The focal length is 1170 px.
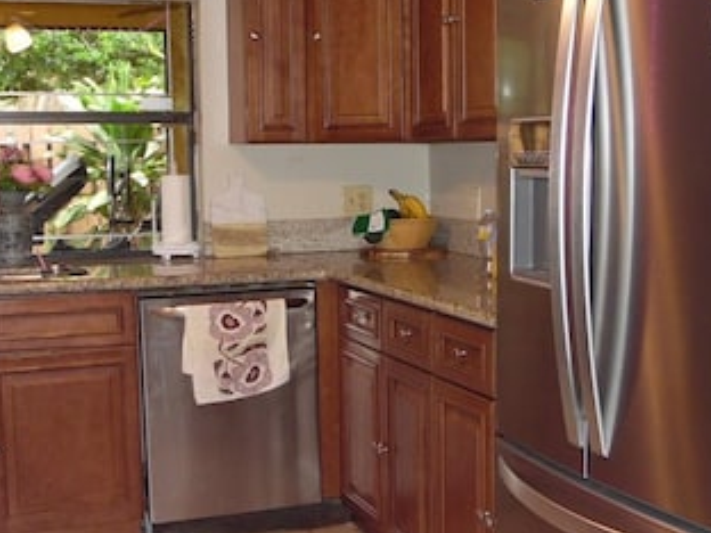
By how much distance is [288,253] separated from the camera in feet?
15.3

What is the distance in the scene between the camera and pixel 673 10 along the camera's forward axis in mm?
1895

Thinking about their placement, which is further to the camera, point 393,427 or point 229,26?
point 229,26

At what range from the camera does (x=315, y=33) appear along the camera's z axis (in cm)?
427

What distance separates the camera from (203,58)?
14.9ft

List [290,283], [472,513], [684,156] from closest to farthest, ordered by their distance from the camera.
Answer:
[684,156] < [472,513] < [290,283]

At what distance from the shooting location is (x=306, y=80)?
430 centimetres

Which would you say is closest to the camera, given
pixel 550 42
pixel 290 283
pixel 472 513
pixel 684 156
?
pixel 684 156

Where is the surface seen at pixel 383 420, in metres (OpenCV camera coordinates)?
(0.09, 0.48, 3.66)

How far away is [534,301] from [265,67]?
2215 millimetres

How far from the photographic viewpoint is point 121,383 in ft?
12.6

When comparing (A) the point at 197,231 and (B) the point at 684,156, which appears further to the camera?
(A) the point at 197,231

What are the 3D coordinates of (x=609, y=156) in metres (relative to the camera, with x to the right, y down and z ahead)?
(0.44, -0.19, 2.03)

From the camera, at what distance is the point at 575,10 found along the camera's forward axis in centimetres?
210

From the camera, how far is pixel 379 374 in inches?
145

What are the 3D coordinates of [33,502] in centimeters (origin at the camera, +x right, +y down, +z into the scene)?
(-105, 77, 380)

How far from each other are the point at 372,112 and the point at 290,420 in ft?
3.79

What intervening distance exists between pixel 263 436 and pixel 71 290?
813 mm

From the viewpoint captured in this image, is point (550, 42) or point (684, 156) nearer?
point (684, 156)

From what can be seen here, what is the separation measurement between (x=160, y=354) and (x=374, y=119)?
1167 millimetres

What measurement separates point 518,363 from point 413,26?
80.1 inches

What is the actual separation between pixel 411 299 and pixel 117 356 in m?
1.08

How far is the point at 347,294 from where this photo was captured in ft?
13.0
